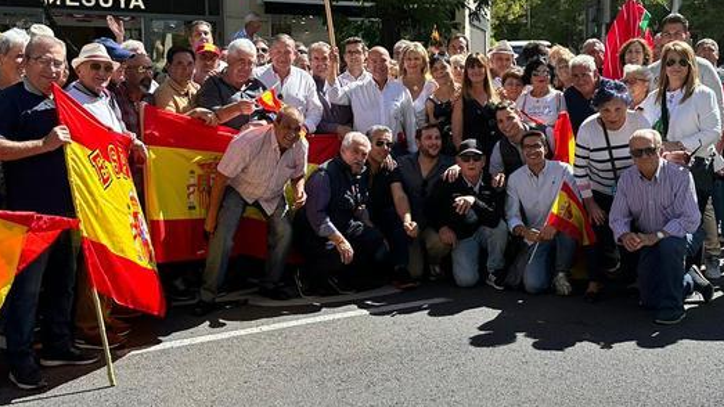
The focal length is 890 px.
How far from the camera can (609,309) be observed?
6556mm

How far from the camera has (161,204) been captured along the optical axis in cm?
676

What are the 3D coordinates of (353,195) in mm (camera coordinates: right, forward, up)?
(-68, 7301, 65)

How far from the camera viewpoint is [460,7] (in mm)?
14953

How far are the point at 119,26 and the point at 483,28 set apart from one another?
23121 millimetres

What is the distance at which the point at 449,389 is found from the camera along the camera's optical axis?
15.9 ft

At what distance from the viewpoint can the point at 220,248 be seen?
6732 millimetres

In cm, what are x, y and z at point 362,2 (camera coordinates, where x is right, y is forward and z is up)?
(0, 1554, 356)

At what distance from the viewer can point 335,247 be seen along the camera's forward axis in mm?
7011

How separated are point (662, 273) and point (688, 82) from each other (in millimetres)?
1805

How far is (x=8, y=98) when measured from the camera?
16.3 ft

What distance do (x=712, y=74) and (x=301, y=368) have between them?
465 cm

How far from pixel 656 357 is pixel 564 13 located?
116 feet

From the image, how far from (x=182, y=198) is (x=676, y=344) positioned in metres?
3.71

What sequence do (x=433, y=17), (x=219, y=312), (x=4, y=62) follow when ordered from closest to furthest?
(x=4, y=62) < (x=219, y=312) < (x=433, y=17)

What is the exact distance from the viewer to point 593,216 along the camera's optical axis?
6.97 metres

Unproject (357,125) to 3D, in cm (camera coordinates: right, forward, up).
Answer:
(-4, 800, 71)

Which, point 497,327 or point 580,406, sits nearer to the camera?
point 580,406

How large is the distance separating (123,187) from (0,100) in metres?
1.01

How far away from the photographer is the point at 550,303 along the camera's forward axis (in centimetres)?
673

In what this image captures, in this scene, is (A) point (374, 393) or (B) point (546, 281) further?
(B) point (546, 281)

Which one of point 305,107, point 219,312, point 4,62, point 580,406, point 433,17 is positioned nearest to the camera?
point 580,406
